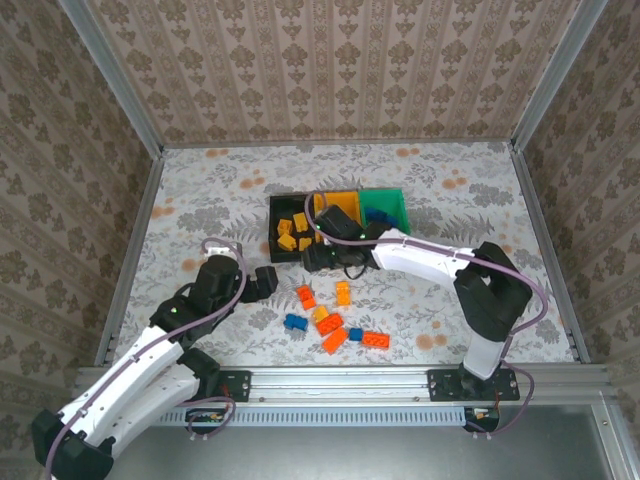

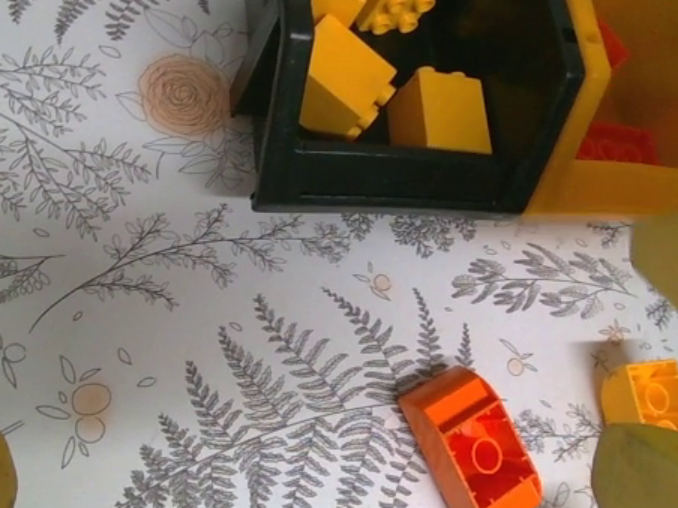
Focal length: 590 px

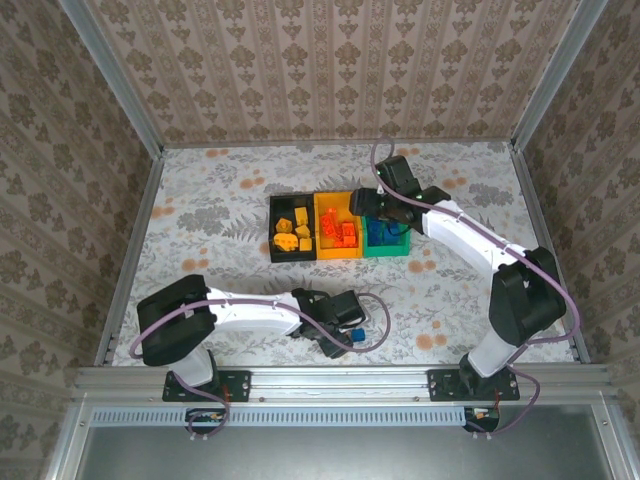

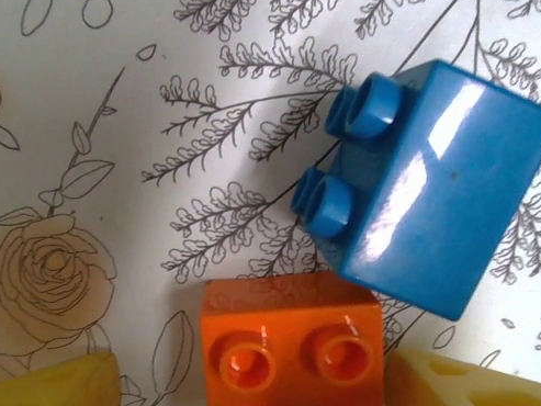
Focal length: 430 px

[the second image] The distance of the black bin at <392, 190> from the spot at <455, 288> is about 6.5 cm.
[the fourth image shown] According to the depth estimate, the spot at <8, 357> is 8.9 cm from the camera.
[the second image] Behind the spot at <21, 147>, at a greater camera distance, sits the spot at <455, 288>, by 6.0 cm.
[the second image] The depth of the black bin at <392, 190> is 23.1 cm.
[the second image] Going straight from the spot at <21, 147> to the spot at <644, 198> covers 27.1 cm.
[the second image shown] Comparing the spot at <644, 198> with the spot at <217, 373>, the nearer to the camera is the spot at <217, 373>.
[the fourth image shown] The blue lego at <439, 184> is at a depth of 5.9 cm.
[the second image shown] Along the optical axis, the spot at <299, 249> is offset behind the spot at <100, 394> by 4.7 cm.
